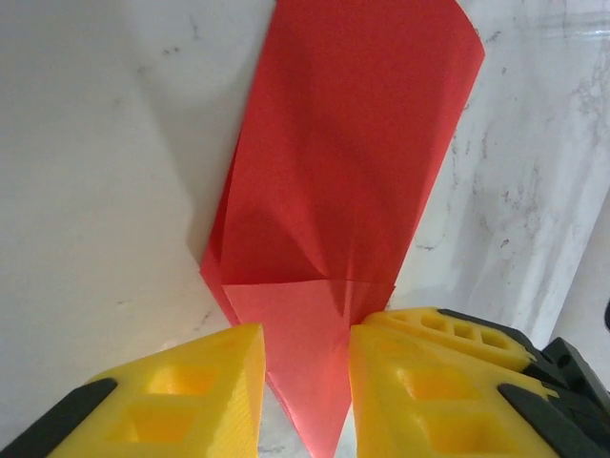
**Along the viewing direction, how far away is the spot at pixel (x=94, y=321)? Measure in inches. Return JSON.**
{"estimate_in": 3.0}

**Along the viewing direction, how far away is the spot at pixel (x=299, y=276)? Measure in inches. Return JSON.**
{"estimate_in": 4.6}

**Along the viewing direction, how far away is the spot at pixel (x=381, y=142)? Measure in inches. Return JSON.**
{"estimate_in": 5.0}

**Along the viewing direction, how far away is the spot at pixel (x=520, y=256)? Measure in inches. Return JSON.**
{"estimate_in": 12.0}

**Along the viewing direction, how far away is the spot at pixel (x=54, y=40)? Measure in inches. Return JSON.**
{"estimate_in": 2.3}

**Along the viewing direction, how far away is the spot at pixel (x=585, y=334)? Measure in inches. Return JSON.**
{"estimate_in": 22.9}

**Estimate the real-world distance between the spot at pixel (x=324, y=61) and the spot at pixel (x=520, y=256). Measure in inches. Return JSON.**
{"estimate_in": 10.9}

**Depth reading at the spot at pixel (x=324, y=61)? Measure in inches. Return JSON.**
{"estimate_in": 3.9}

